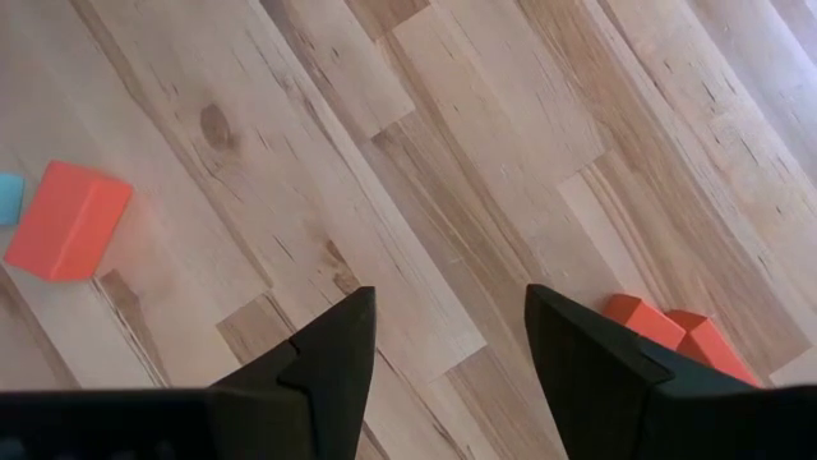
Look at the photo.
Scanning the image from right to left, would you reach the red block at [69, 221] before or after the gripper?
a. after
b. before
a
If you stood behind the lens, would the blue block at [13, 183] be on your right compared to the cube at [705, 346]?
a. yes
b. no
b
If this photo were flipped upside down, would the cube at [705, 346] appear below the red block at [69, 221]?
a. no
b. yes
a
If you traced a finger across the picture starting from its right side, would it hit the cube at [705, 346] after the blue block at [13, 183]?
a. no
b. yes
a
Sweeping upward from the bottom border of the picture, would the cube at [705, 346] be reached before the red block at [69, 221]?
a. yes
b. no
a
